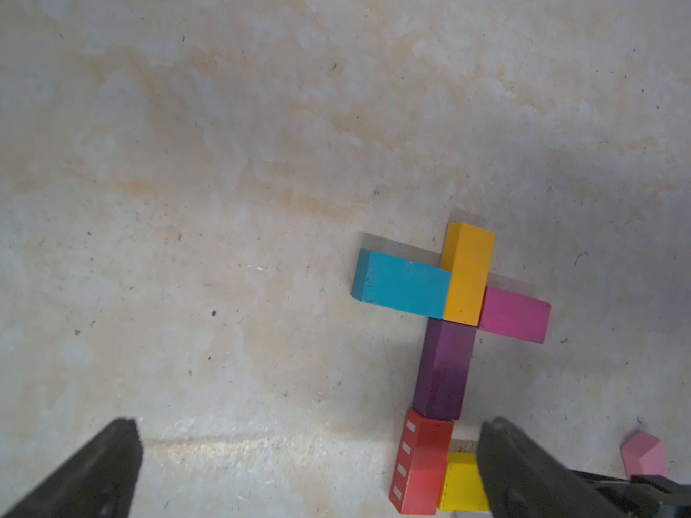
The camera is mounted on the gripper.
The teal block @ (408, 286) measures 3cm across.
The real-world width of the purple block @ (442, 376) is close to 3cm.
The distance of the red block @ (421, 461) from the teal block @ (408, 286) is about 11cm.
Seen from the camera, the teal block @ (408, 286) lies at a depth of 22cm.
